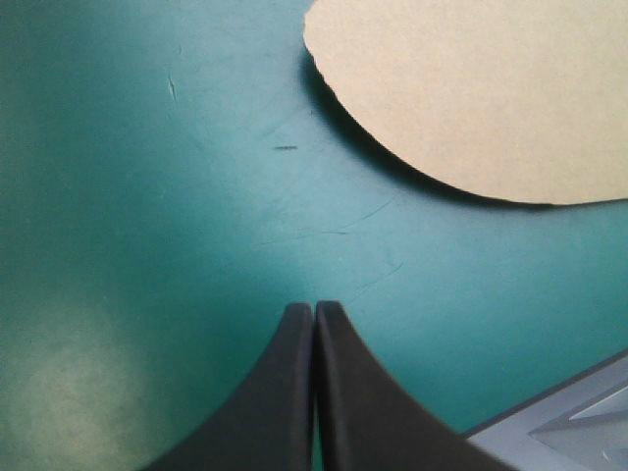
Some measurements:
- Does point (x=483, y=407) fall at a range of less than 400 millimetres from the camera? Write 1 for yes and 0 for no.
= 1
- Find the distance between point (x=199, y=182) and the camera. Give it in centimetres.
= 19
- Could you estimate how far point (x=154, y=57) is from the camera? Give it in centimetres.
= 19
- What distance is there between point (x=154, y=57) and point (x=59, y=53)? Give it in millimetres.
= 36
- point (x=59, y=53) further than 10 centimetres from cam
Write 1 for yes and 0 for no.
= 1
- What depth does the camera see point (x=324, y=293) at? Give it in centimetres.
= 18
